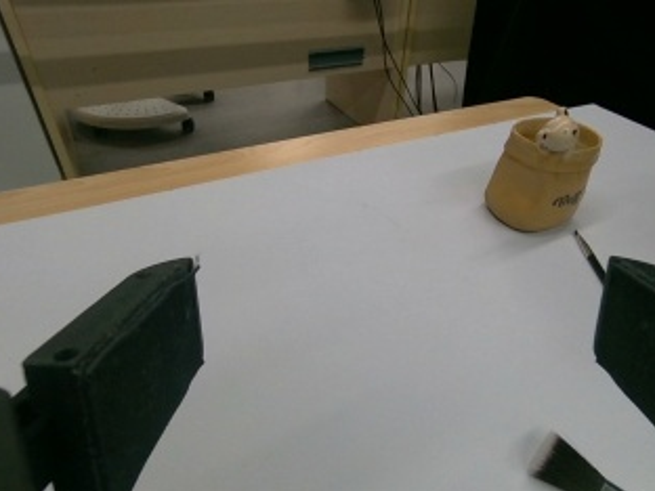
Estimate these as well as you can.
Operator: Of the two upright gridlines in a rule-of-thirds overlay, which one, right or left, is more distant from the cup at 540,177?
Robot: left
Operator: If you convert top-origin pixel y to y-up coordinates using y' = height - y, which has the larger y', the thin brush at 586,252 or the cup at 540,177?
Robot: the cup
